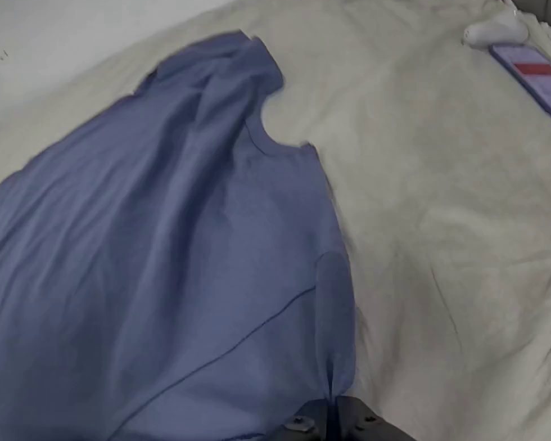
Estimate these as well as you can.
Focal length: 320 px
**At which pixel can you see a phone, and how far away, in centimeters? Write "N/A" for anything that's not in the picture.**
[544, 80], 27 cm

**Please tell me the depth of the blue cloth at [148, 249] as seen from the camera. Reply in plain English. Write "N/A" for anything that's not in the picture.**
Close to 25 cm.

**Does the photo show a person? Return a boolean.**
false

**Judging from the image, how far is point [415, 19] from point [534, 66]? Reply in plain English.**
roughly 22 cm

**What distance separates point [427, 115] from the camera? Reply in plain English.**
Depth: 27 cm.

